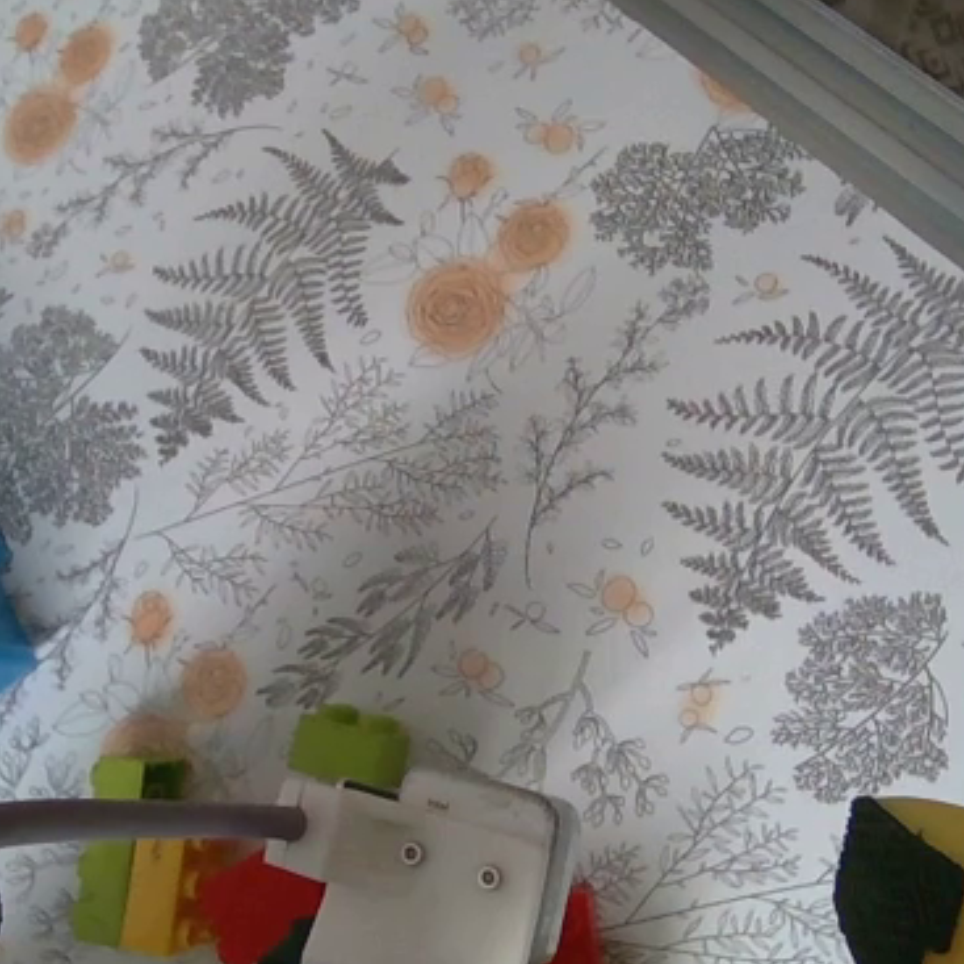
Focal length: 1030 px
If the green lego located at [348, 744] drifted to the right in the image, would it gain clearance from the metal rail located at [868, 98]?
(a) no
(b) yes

a

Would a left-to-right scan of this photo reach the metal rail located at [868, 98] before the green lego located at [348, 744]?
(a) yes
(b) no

b

